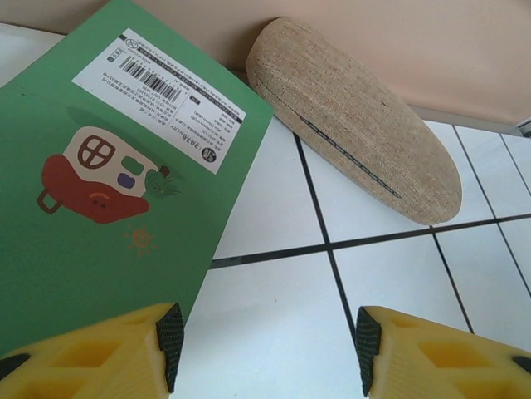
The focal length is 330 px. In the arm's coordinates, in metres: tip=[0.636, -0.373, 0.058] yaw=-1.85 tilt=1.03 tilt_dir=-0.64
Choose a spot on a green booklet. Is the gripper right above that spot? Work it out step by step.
Green booklet: at (99, 208)
Spot straight below the gripper: (208, 333)
Error right in the image: about -0.049 m
Error up in the image: about 0.035 m
Image right, in the arm's axes = (cos(yaw), sin(yaw)) = (cos(-1.85), sin(-1.85)) = (-0.276, -0.961)
Image up, in the arm's axes = (-sin(yaw), cos(yaw)) = (0.961, -0.276)
Move = error right * image right + error up * image up = -0.049 * (-0.276, -0.961) + 0.035 * (0.961, -0.276) = (0.047, 0.037) m
New position = tip + move = (0.636, -0.373) + (0.047, 0.037) = (0.683, -0.336) m
Length of the move = sqrt(0.047^2 + 0.037^2) = 0.060 m
Lined up (within 0.02 m)? 0.060 >= 0.02, so no
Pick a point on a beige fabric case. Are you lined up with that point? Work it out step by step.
Beige fabric case: at (357, 116)
Spot straight below the gripper: (208, 333)
Error right in the image: about 0.061 m
Error up in the image: about 0.108 m
Image right, in the arm's axes = (cos(yaw), sin(yaw)) = (cos(-1.85), sin(-1.85)) = (-0.276, -0.961)
Image up, in the arm's axes = (-sin(yaw), cos(yaw)) = (0.961, -0.276)
Move = error right * image right + error up * image up = 0.061 * (-0.276, -0.961) + 0.108 * (0.961, -0.276) = (0.087, -0.088) m
New position = tip + move = (0.636, -0.373) + (0.087, -0.088) = (0.723, -0.461) m
Length of the move = sqrt(0.087^2 + (-0.088)^2) = 0.124 m
Lined up (within 0.02 m)? 0.124 >= 0.02, so no
